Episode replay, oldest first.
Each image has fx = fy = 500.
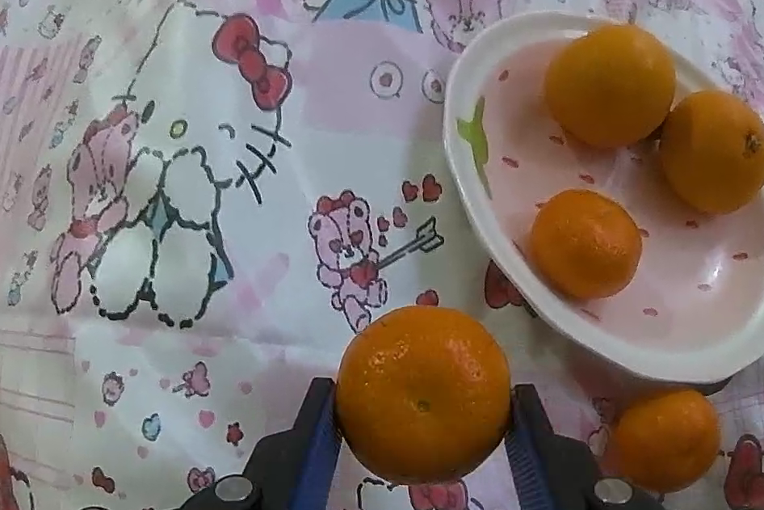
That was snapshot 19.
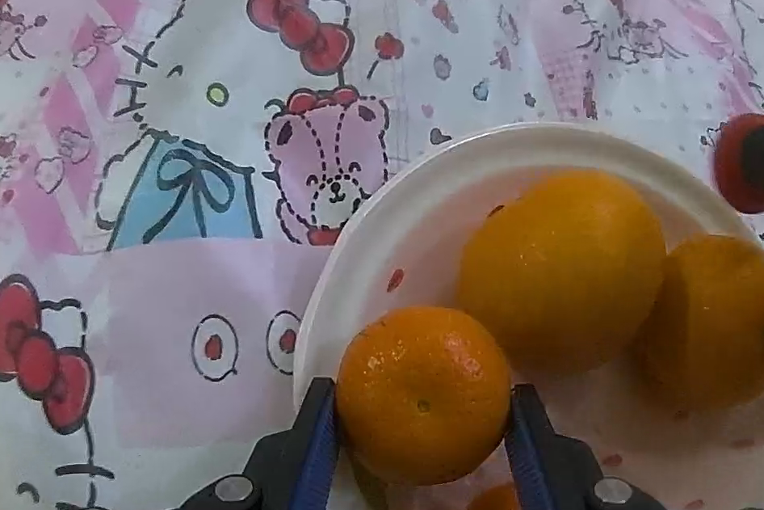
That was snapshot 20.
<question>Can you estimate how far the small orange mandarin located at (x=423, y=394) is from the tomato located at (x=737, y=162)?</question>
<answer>4.5 inches</answer>
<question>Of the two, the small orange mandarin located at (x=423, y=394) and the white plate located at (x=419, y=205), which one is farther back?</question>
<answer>the white plate</answer>
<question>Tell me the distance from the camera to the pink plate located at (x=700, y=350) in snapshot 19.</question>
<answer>7.2 inches</answer>
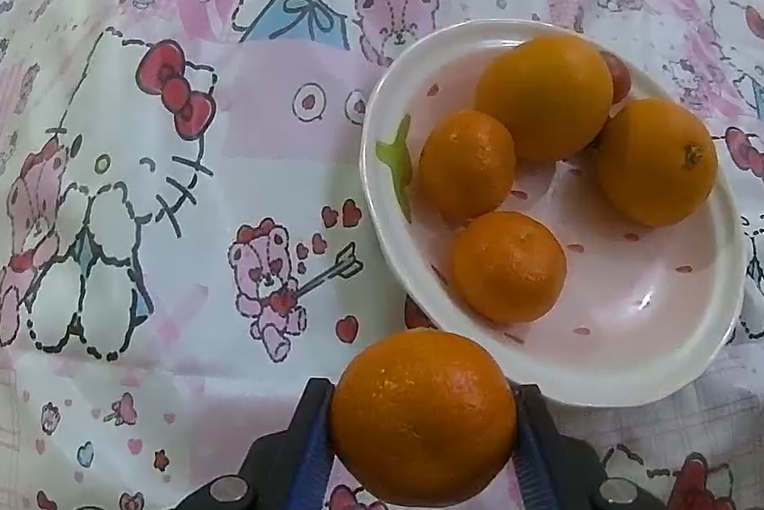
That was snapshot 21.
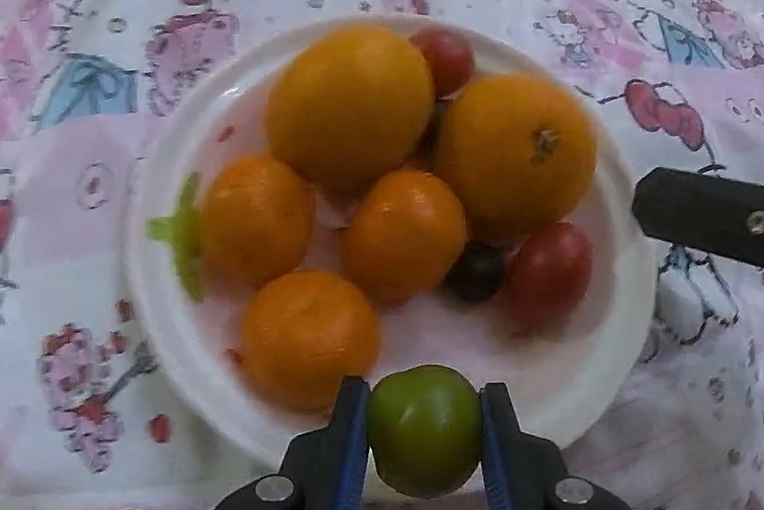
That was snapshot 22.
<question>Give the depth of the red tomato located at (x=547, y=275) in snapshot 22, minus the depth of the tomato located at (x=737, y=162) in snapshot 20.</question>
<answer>1.8 inches</answer>
